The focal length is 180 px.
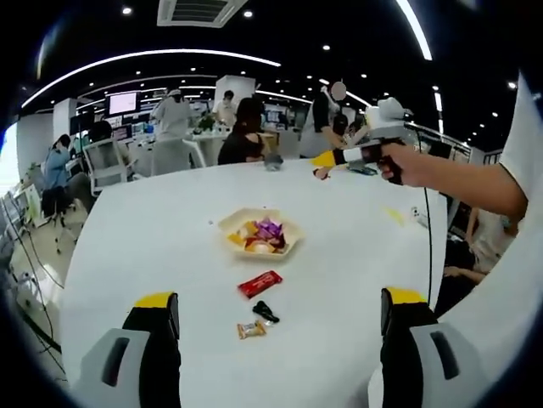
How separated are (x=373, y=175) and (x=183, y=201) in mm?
1311

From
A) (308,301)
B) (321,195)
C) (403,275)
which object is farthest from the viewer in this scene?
(321,195)

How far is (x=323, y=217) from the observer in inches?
23.45

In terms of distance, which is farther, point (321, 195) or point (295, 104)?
point (295, 104)

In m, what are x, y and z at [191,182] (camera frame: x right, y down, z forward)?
(-0.399, -0.123, 0.771)

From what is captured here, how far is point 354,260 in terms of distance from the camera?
41.2 centimetres

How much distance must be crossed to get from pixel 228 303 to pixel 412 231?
2.234 ft

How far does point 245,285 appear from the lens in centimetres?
31.2

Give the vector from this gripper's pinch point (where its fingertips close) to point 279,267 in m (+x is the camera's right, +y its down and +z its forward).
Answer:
(0.009, 0.077, 0.255)

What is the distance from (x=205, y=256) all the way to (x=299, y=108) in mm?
5809

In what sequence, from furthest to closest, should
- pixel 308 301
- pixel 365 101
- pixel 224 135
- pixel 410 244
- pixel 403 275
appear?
pixel 365 101 > pixel 224 135 > pixel 410 244 > pixel 403 275 > pixel 308 301

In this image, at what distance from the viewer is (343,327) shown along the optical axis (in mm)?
250

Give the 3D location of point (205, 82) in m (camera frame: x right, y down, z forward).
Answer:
(-2.395, -4.277, 4.643)

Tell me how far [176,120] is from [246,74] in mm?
4389

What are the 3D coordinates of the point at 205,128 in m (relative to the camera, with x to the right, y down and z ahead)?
(-1.241, -1.397, 2.766)

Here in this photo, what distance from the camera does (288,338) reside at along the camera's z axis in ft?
0.763

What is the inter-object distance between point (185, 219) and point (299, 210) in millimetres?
378

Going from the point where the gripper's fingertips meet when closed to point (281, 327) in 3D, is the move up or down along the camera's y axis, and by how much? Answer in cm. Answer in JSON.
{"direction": "down", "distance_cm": 14.6}

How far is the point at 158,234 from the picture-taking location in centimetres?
42.0

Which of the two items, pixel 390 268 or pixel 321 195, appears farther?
pixel 321 195

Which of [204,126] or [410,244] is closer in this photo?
[410,244]

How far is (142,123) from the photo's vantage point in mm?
4422

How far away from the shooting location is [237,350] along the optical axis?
0.672 ft

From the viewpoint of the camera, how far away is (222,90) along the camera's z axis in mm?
4628

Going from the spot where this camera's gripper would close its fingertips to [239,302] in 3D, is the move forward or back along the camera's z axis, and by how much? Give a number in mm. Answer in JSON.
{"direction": "forward", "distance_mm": 165}

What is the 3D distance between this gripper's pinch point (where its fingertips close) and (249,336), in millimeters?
188

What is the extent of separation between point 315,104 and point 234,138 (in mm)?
789
